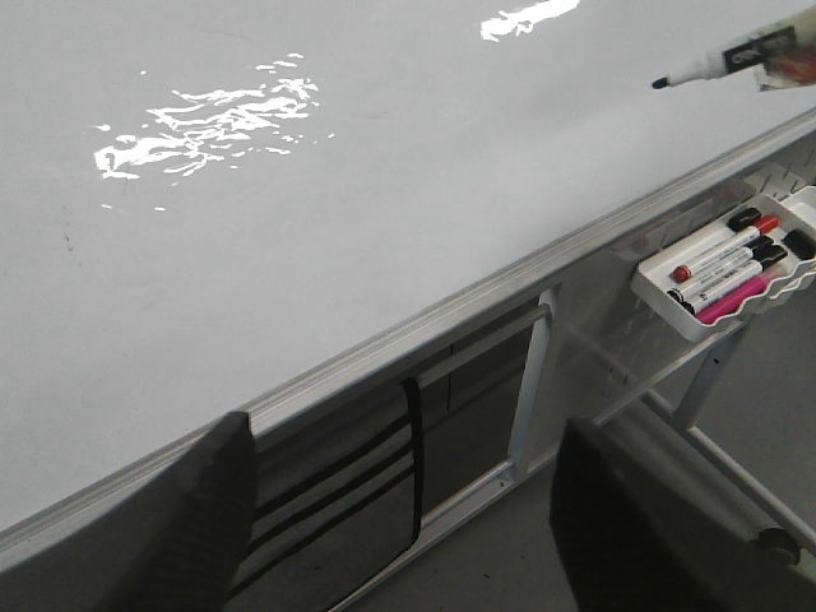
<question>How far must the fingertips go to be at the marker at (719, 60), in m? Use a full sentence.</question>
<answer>The distance from the fingertips to the marker at (719, 60) is 0.247 m.</answer>
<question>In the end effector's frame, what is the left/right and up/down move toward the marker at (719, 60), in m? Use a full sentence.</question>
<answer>To line the gripper up with the marker at (719, 60) in its own frame, it should move 0.139 m right and 0.065 m up.</answer>
